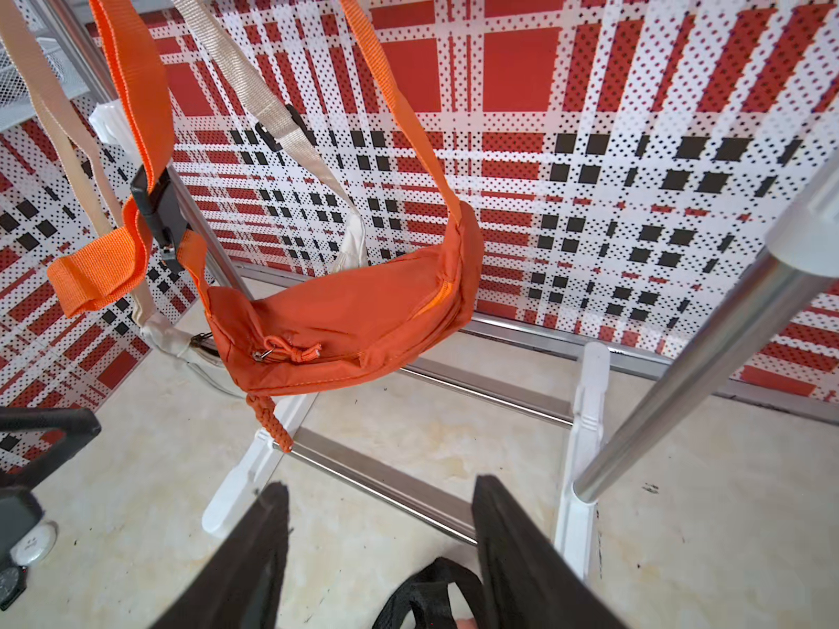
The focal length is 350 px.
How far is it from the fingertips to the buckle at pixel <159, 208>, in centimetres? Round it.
about 21 centimetres

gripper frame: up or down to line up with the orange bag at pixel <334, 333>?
down

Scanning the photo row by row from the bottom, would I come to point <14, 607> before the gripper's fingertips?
yes

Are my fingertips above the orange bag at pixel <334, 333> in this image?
no

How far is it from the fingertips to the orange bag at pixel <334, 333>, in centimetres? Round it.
about 25 centimetres

